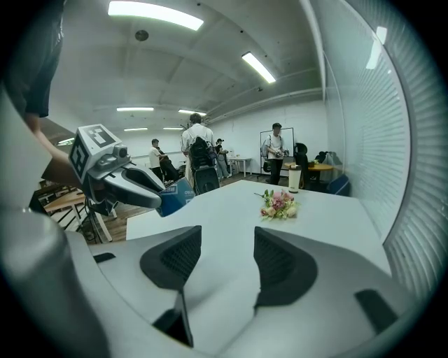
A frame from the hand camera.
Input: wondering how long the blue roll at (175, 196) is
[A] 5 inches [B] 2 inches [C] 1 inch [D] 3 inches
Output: D
